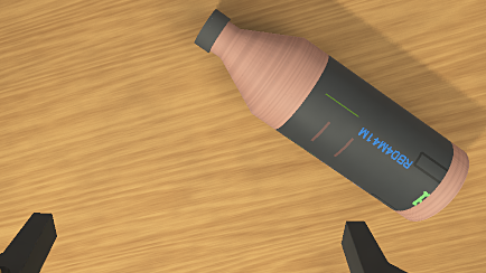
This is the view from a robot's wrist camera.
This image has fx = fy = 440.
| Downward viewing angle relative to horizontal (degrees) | 77 |
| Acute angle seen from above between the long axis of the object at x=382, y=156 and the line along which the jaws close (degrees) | 32 |
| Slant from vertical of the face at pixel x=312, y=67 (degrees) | 54 |
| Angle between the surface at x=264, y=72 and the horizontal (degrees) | 26 |
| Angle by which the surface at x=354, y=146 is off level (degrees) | 13 |
